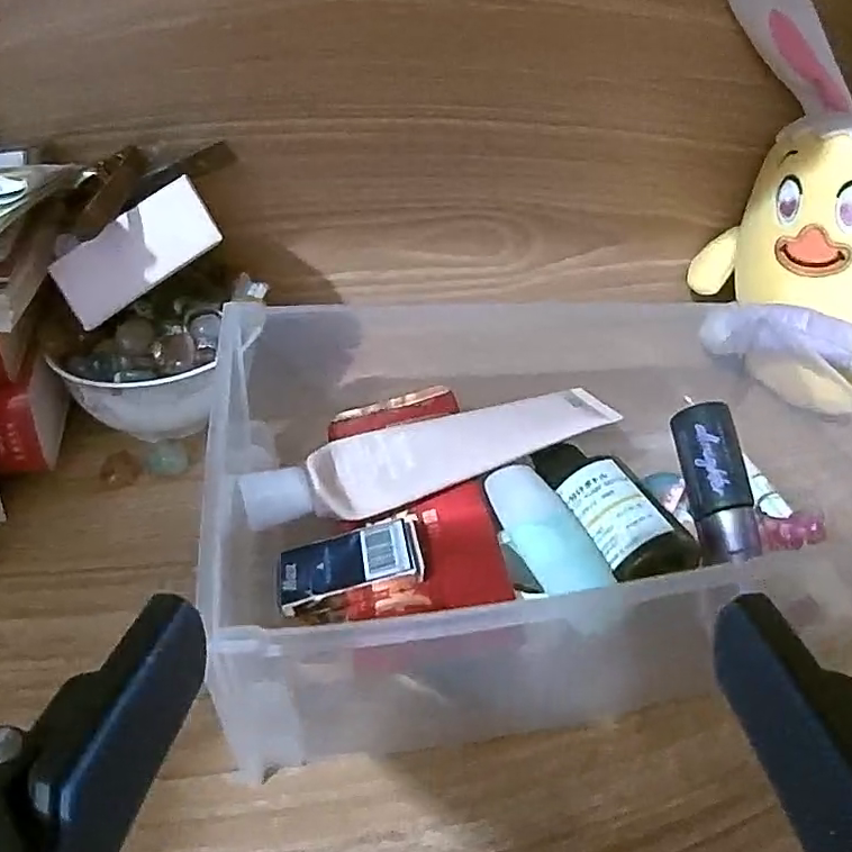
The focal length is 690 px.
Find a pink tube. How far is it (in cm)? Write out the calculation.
Position in the image: (450, 446)
Opposite edges: (421, 420), (439, 490)
Size in pixels = √((439 − 421)² + (490 − 420)²) = 72 px
Real size ≈ 2.8 cm
Depth = focal length × real size ÷ size in pixels = 690 × 2.8 ÷ 72 = 26.8 cm
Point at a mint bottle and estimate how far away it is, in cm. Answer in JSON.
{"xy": [552, 529], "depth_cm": 23.0}
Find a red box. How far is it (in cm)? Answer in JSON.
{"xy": [450, 529], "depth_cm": 24.0}
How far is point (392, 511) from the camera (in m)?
0.248
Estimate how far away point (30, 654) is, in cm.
20.4
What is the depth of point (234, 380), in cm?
22.9
